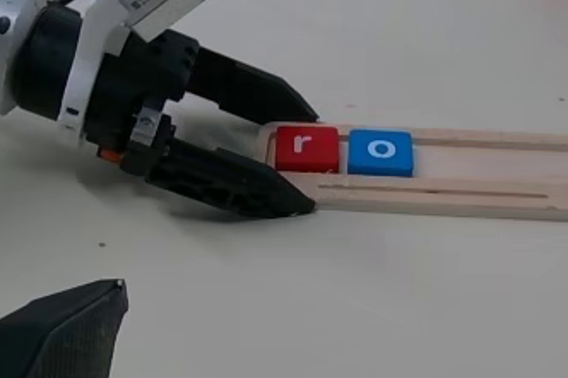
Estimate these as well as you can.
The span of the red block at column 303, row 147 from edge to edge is 3.1 cm.
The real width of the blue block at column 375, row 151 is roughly 3.1 cm.
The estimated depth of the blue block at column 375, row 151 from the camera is 33.8 cm.
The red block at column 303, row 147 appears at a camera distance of 33.8 cm.
